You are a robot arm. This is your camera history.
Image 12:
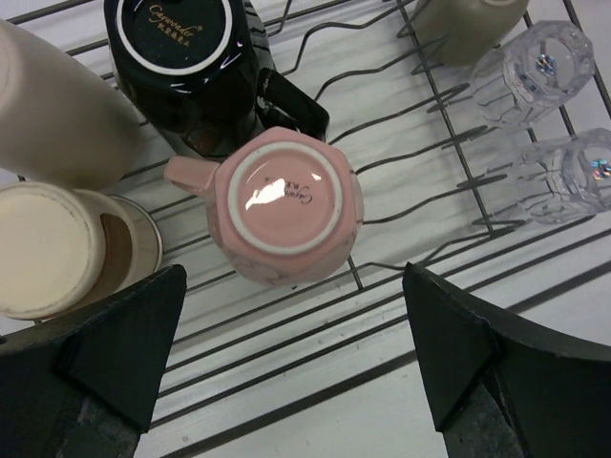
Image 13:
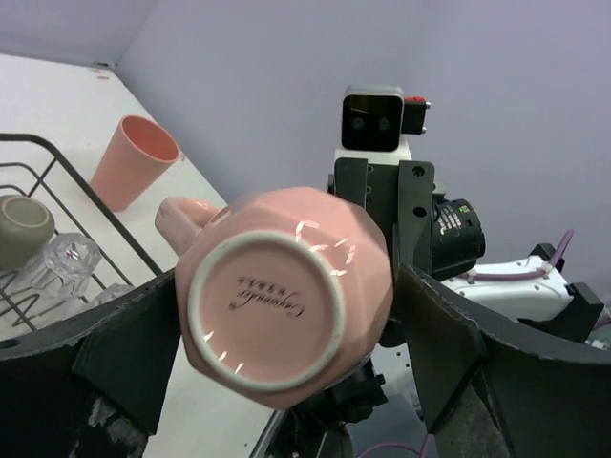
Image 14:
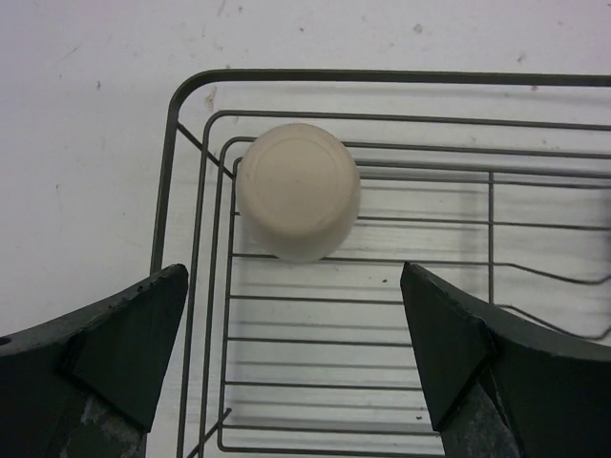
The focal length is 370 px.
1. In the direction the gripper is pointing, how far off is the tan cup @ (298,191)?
0.043m
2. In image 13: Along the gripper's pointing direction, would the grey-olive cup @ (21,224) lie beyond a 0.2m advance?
no
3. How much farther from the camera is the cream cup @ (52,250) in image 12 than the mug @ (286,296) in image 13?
0.051m
